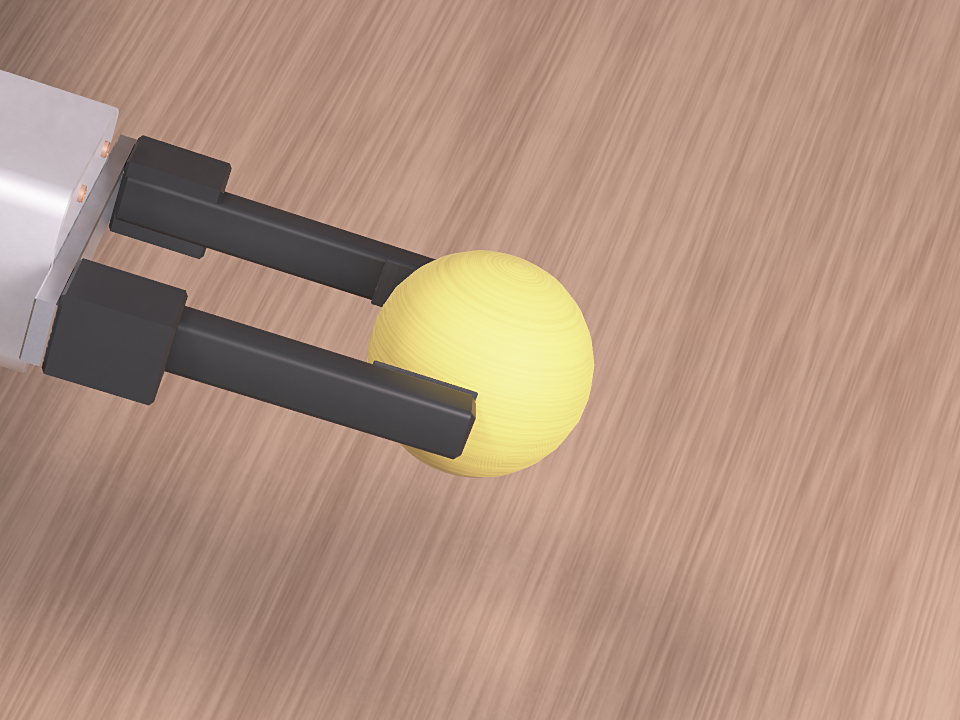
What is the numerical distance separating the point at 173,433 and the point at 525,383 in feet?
1.222

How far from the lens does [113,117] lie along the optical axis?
1.734 ft

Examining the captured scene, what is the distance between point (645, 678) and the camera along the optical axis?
2.568 feet

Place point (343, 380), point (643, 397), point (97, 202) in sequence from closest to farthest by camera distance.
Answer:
point (343, 380), point (97, 202), point (643, 397)

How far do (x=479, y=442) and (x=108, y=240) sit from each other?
0.434 meters

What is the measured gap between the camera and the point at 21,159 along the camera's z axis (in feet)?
1.584

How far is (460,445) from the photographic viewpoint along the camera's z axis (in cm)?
49.5

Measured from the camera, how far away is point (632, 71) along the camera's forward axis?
944mm

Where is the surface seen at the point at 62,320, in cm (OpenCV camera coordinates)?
(-10.7, -1.0, 46.5)

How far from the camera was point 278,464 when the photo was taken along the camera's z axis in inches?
32.89

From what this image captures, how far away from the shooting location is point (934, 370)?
0.855 meters

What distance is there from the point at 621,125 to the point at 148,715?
37.6 cm

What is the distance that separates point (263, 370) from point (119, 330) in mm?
40

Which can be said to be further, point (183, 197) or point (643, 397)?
point (643, 397)

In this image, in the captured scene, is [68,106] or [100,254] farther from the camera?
[100,254]

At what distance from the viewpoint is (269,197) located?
90.8cm

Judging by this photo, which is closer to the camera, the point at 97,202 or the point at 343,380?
the point at 343,380

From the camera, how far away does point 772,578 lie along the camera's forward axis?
2.640 ft

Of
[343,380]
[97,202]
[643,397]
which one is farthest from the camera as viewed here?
[643,397]

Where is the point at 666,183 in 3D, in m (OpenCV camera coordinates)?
(0.093, -0.088, 0.909)

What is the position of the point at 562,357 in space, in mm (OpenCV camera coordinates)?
(23, -1, 513)

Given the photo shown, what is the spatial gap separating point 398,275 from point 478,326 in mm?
63

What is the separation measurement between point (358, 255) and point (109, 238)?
370 mm
